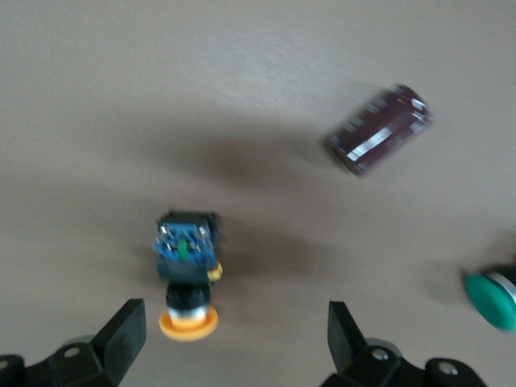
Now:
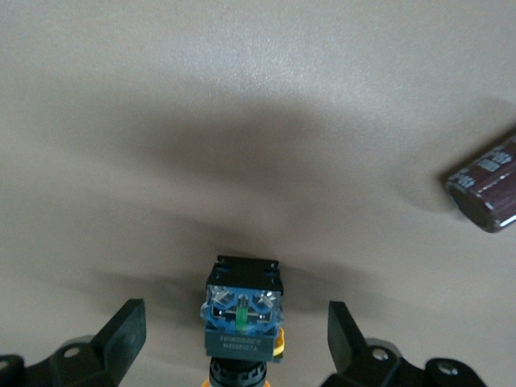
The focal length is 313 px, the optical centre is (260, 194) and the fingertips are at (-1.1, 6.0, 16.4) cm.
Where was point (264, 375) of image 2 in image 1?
[206, 296]
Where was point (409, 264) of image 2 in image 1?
[312, 210]
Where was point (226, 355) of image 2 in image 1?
[174, 280]
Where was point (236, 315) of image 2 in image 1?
[179, 248]
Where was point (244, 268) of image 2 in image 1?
[187, 215]
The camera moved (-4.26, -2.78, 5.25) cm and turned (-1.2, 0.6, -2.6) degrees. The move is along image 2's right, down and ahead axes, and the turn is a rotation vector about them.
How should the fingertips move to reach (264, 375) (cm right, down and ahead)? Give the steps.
Match in image 1: (206, 296)
Lens distortion: small
Without the rotation = (206, 296) rotated by (1.2, -0.6, 2.6) degrees = (199, 286)
Parallax in y = 286 - 375 = -89 px
Pixels from centre = 286 - 194 = 92 px
Depth = (focal length * move down - pixels from centre * move ahead) / parallax = (313 * (-2.78) - 92 * 5.25) / (-89) = (-870.14 - 483) / (-89) = -1353.14 / (-89) = 15.2 cm
Right of the camera = (x - centre x) * depth / focal length = (264 - 260) * 15.2 / 313 = 0.2 cm
Down from the camera = (y - centre y) * depth / focal length = (375 - 194) * 15.2 / 313 = 8.8 cm
Offset = (right, down, depth) - fingertips = (0.2, 8.8, 15.2) - (-1.1, 6.0, 16.4) = (1.3, 2.8, -1.2) cm
If I closed now, would that point be between the fingertips? no
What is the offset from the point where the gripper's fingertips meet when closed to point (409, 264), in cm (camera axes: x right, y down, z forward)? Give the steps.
Match in image 1: (312, 210)
Lens distortion: small
Without the rotation = (312, 210) rotated by (1.2, -0.6, 2.6) degrees = (308, 206)
Parallax in x = 308 - 409 = -101 px
Pixels from centre = 308 - 260 = 48 px
Depth = (focal length * move right - pixels from centre * move ahead) / parallax = (313 * (-4.26) - 48 * 5.25) / (-101) = (-1333.38 - 252) / (-101) = -1585.38 / (-101) = 15.7 cm
Right of the camera = (x - centre x) * depth / focal length = (409 - 260) * 15.7 / 313 = 7.5 cm
Down from the camera = (y - centre y) * depth / focal length = (264 - 194) * 15.7 / 313 = 3.5 cm
Offset = (right, down, depth) - fingertips = (7.5, 3.5, 15.7) - (-1.1, 6.0, 16.4) = (8.6, -2.5, -0.7) cm
If I closed now, would that point be between the fingertips? no
